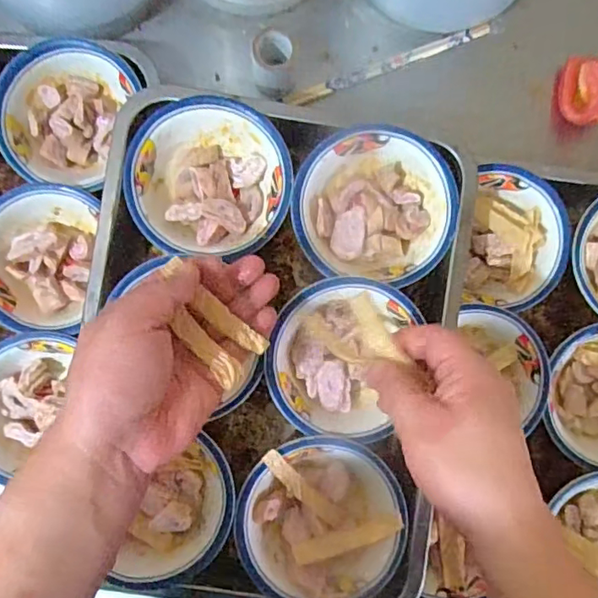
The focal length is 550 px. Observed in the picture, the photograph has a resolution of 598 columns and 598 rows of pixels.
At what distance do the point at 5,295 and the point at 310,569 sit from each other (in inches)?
13.31

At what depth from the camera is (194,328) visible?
13.98 inches

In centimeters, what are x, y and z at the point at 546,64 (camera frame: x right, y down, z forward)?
(23.5, -22.2, 51.7)

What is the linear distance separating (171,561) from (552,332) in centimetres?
38.7

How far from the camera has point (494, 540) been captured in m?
0.28

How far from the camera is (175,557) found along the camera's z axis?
1.396 feet

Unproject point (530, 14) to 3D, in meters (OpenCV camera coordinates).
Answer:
(0.217, -0.266, 0.511)

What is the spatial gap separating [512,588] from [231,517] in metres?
0.21

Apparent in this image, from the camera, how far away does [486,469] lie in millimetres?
289

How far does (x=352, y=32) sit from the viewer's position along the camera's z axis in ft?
1.70

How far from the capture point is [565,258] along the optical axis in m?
0.47

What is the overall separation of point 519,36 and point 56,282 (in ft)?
1.58

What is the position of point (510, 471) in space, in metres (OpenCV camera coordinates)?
(0.113, 0.092, 0.292)

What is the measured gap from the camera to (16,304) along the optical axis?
1.535ft

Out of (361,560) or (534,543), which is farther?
(361,560)

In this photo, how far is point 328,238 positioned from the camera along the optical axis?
17.63 inches

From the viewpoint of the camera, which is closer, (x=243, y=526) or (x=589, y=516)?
(x=243, y=526)

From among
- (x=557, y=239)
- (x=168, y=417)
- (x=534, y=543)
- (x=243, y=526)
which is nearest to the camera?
(x=534, y=543)

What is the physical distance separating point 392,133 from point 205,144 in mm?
153

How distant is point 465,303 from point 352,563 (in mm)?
236

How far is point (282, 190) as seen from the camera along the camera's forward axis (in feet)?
1.42

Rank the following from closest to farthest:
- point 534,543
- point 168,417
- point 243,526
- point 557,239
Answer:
point 534,543, point 168,417, point 243,526, point 557,239

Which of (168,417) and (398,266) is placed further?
(398,266)
